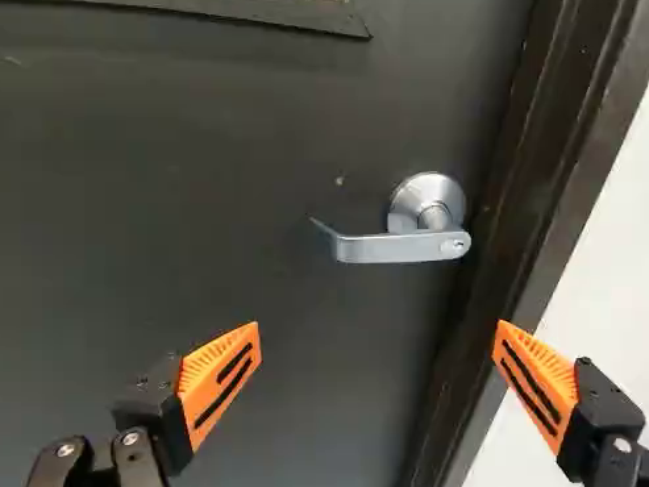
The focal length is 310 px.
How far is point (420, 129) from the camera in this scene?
0.936 ft

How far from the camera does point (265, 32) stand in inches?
9.56

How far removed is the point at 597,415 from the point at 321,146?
25.6 centimetres

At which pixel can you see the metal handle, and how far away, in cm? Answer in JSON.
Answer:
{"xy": [383, 250], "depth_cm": 25.8}

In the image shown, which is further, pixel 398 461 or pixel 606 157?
pixel 398 461

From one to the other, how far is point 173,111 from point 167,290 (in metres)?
0.163

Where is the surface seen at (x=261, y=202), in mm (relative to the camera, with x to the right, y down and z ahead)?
(-56, -37, 298)

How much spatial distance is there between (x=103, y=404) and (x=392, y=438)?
16.09 inches

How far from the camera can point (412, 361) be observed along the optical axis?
42.4 cm

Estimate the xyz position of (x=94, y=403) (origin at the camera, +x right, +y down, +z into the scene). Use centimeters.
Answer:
(-25.3, 17.8, 37.6)

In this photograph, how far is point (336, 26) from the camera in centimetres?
23.8

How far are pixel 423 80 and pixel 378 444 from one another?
0.533 m

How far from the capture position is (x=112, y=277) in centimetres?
31.2

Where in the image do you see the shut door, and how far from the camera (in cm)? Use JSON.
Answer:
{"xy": [134, 192], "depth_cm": 28.2}

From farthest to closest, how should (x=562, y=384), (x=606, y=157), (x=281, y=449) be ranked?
(x=281, y=449) > (x=606, y=157) > (x=562, y=384)

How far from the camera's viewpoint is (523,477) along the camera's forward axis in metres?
0.532

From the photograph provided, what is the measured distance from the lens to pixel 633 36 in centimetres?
18.5

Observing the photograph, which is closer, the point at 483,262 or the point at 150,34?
the point at 150,34

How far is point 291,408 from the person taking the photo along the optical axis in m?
0.429
